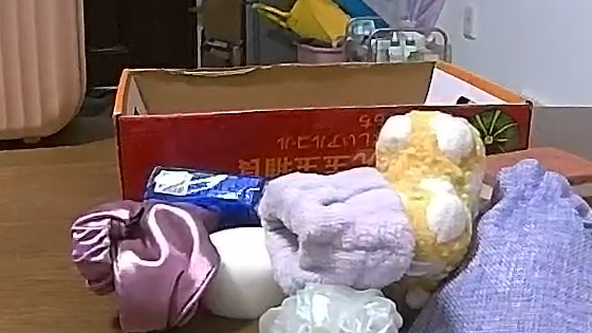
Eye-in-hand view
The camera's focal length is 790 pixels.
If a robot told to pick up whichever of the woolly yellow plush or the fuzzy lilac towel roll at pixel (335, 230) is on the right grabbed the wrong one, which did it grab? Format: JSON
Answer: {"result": "the fuzzy lilac towel roll"}
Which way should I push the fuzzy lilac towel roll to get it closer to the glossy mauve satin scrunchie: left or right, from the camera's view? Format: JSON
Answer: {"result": "left"}
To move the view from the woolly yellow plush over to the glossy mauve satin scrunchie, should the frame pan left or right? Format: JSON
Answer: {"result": "left"}
